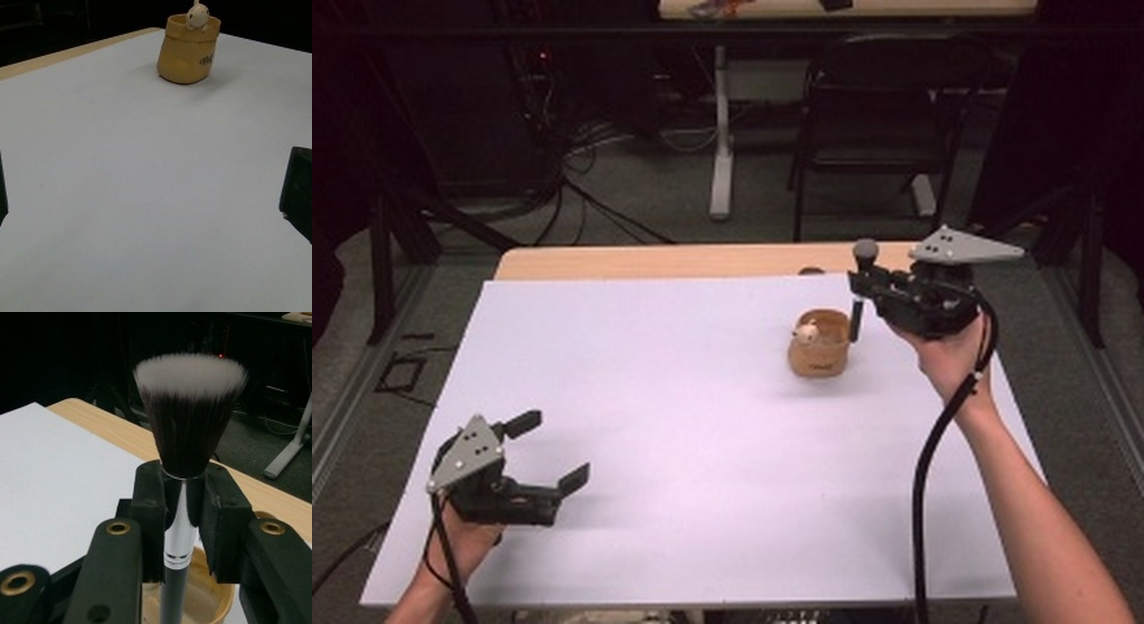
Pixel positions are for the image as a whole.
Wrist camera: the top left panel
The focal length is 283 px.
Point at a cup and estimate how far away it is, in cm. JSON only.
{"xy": [189, 49], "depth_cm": 37.4}
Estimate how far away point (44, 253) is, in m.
0.188
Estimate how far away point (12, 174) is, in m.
0.249
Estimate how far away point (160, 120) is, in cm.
32.7
